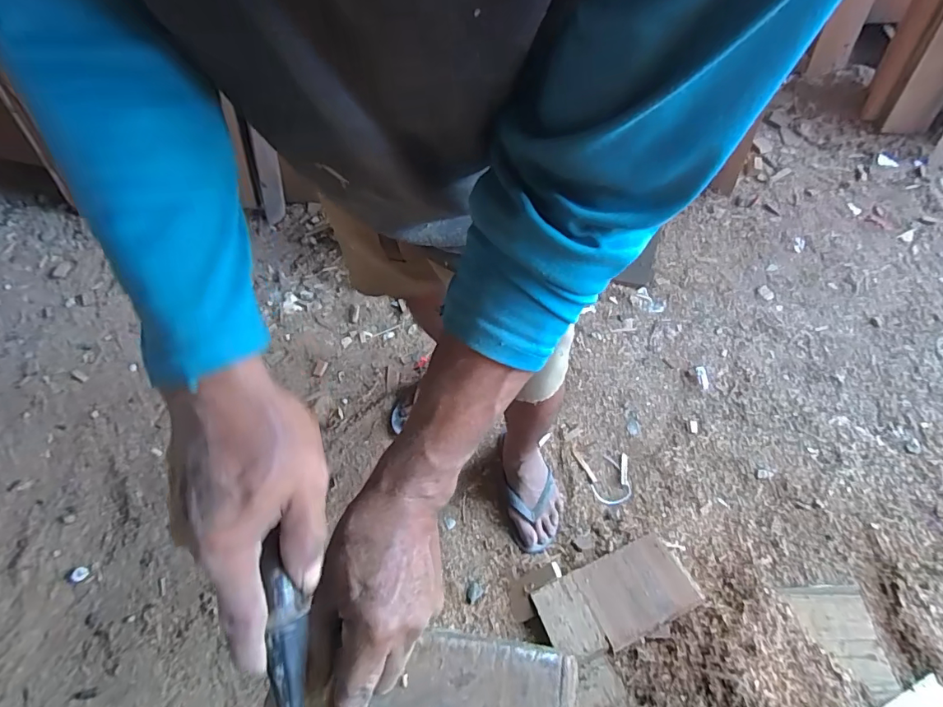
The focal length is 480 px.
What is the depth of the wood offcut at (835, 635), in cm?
82.3
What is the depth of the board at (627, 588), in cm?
87.1
